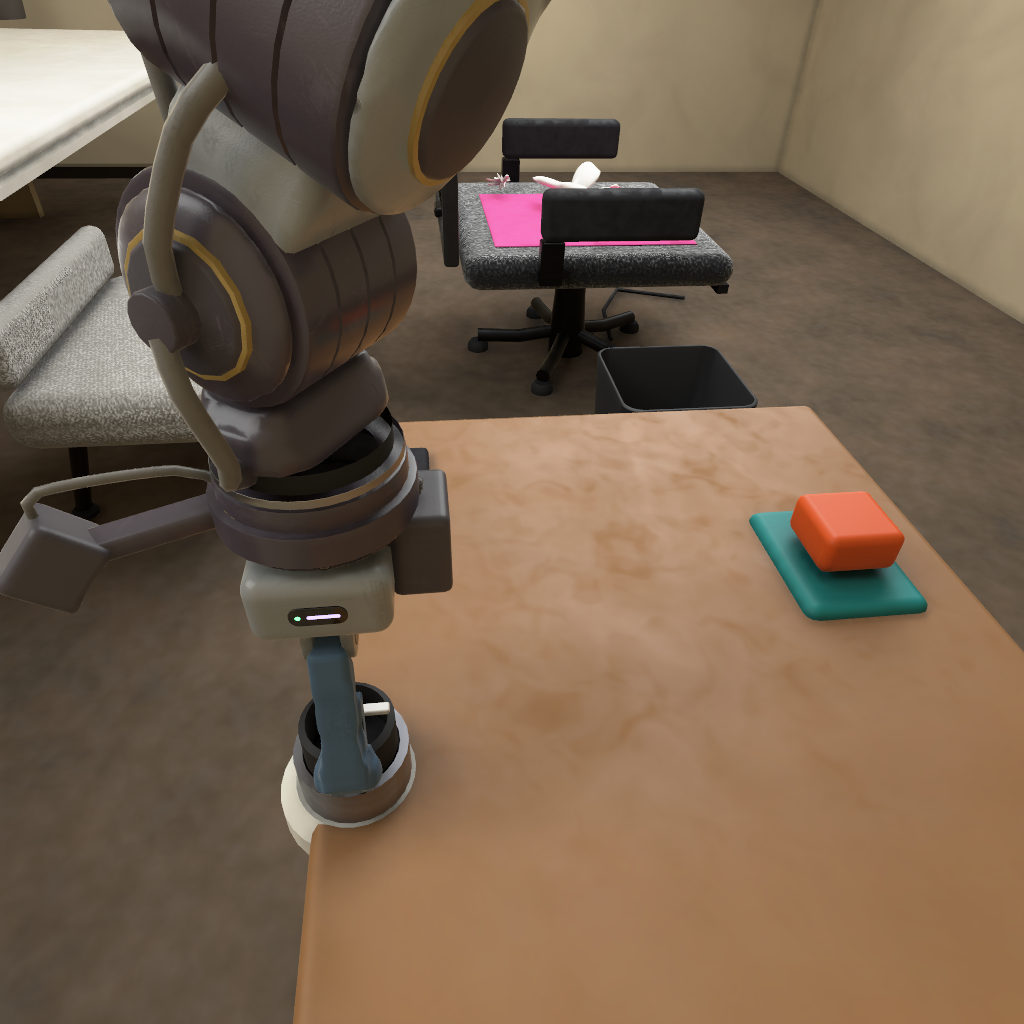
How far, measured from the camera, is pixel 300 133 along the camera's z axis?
13.7 centimetres

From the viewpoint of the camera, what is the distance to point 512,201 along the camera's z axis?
223.1 cm

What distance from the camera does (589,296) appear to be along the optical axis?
111.33 inches

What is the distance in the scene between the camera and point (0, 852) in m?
1.073

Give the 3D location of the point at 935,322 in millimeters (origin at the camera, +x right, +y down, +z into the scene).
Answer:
(1614, -722, 2722)

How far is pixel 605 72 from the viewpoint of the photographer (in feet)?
13.282

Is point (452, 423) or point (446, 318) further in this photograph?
point (446, 318)

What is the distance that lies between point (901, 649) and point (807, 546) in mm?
79

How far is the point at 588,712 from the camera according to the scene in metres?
0.369

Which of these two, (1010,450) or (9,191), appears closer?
(9,191)

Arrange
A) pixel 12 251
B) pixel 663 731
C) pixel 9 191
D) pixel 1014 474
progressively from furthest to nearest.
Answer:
pixel 12 251
pixel 1014 474
pixel 9 191
pixel 663 731

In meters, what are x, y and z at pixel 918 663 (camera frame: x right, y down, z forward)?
(0.228, 0.085, 0.401)

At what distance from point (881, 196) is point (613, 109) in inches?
63.07

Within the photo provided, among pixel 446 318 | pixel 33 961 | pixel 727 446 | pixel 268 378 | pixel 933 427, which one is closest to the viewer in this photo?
pixel 268 378

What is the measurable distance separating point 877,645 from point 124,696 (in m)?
1.299

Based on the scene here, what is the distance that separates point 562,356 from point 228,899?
183.8 cm

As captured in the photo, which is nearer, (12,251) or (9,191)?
(9,191)

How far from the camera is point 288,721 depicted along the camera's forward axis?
126.5 cm

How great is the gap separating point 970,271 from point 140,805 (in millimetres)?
3439

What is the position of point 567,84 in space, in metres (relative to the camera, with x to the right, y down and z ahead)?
(0.316, -2.431, 4.062)

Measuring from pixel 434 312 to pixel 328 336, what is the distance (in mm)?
2593

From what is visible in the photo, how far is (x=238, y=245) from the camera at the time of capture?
16.2cm

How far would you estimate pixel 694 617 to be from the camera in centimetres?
42.4
